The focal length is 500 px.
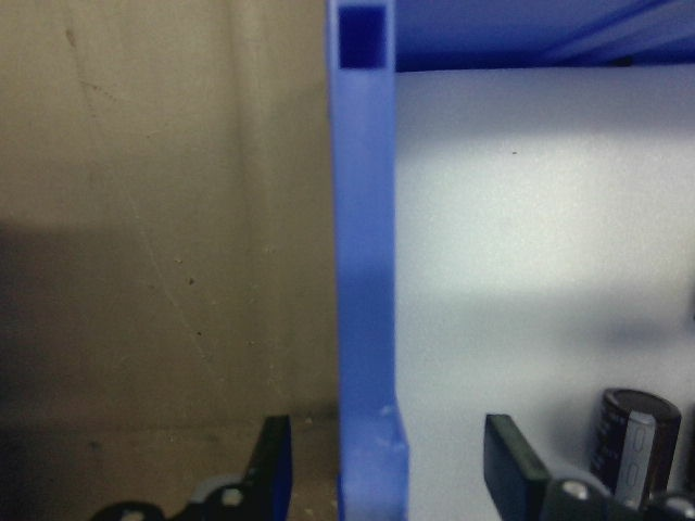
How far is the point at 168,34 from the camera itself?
7.62 inches

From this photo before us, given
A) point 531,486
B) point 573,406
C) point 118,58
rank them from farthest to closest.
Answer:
point 573,406, point 118,58, point 531,486

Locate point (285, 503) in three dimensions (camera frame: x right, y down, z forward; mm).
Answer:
(-18, 65, 135)

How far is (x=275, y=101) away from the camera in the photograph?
201mm

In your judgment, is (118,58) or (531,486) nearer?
(531,486)

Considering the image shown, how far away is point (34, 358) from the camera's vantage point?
0.741ft

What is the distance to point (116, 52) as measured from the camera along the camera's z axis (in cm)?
19.5

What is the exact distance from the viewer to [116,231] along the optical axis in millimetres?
211

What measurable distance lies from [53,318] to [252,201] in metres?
0.103

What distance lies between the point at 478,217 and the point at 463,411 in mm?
93

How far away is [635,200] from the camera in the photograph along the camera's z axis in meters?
0.209

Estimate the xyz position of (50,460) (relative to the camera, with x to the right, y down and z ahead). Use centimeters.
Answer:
(-14.4, 9.6, 23.9)

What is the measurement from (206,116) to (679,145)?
0.192m

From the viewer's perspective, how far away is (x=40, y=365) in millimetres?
229

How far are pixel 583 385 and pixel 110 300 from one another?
0.703 feet

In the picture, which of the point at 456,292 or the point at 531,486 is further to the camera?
the point at 456,292

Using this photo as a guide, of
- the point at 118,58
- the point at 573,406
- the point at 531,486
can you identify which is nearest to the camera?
the point at 531,486

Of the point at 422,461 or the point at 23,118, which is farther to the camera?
the point at 422,461

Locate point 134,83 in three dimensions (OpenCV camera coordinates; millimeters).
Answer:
(-86, -70, 197)

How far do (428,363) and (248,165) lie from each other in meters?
0.117

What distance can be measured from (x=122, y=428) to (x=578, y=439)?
0.214 m

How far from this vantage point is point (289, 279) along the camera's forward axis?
0.219 m

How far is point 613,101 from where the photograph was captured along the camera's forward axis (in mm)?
200
